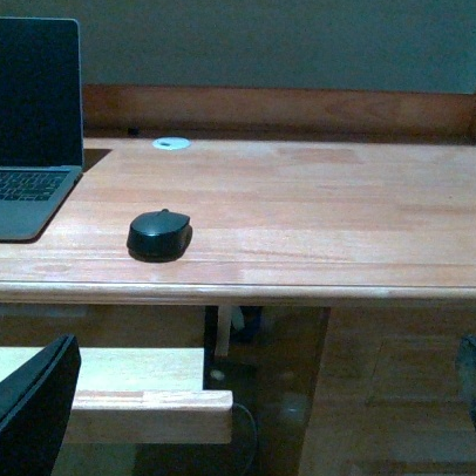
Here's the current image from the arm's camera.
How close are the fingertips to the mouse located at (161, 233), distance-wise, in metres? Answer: Around 0.358 m to the mouse located at (161, 233).
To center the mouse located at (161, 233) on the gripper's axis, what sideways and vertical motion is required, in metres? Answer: It's 0.065 m left and 0.147 m down.
